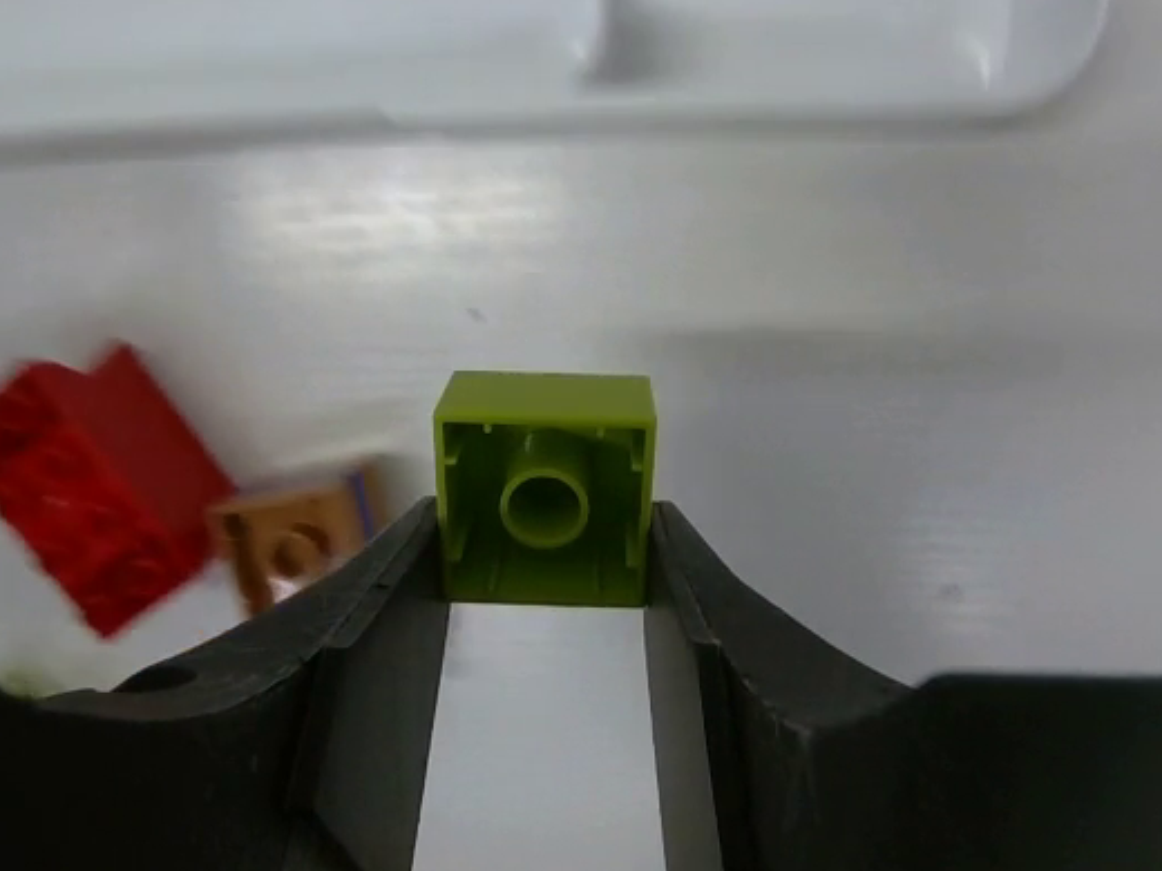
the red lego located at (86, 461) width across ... 6.2 cm
